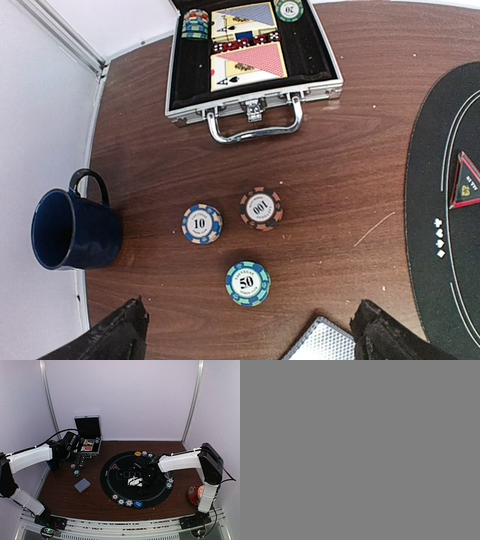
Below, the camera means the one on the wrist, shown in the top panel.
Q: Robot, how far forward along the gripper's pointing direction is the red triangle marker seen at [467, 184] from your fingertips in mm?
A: 129 millimeters
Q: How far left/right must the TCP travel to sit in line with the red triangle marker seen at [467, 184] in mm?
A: right 242 millimeters
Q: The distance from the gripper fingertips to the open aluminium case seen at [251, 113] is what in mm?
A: 216 millimeters
